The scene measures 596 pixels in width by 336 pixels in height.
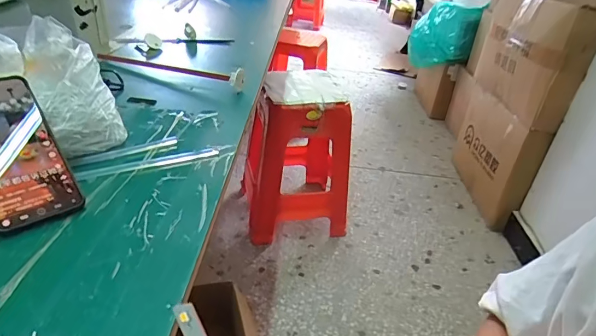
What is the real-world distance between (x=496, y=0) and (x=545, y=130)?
589 mm

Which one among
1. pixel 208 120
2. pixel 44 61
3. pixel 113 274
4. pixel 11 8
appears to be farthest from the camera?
pixel 11 8

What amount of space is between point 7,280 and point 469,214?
1.725m

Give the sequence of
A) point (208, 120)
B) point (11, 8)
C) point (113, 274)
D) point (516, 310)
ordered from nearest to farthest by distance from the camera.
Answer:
point (516, 310), point (113, 274), point (208, 120), point (11, 8)

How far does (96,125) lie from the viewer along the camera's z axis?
1.567 ft

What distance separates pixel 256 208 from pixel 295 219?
0.508 feet

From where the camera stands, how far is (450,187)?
1.929 metres

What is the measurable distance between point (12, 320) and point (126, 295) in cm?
7.6

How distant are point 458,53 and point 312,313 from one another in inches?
67.84

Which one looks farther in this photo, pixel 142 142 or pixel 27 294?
pixel 142 142

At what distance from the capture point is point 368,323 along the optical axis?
1219 mm

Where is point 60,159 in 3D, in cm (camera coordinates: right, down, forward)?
(-24.0, -0.9, 41.0)

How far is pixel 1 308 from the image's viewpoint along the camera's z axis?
30.0 cm

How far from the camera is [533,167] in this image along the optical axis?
56.77 inches

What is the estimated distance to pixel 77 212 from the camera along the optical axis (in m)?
0.397

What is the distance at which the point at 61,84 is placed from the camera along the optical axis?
454 millimetres

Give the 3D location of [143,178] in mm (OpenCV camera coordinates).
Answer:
(-178, 12, 465)

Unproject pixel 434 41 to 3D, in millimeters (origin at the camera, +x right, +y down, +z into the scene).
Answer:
(856, -794, 2537)

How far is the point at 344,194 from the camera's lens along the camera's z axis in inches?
59.96

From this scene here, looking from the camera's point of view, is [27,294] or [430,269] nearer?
[27,294]

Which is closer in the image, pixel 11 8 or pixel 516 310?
pixel 516 310

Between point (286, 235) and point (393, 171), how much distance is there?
752 millimetres

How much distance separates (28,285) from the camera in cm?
31.9
